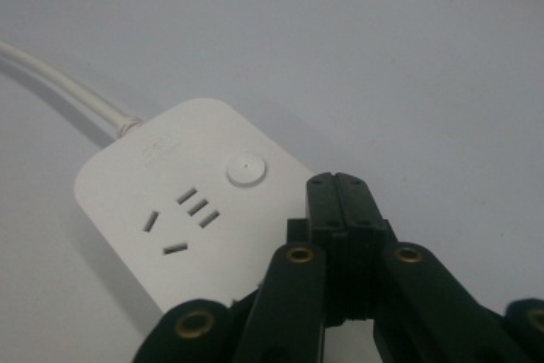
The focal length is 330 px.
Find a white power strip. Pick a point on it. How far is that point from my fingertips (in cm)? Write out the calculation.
Where the fingertips would meet: at (323, 200), depth ≈ 11.2 cm
White power strip: at (189, 192), depth ≈ 11.6 cm
Ahead = object depth − fingertip depth = 11.6 − 11.2 = 0.4 cm
Right of the fingertips ≈ -4.7 cm
Down from the fingertips ≈ -0.2 cm
Straight-line distance = √(ahead² + right² + down²) = √(0.4² + (-4.7)² + (-0.2)²) = 4.7 cm
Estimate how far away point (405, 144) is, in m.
0.171
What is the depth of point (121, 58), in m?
0.198
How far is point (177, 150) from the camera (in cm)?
12.5
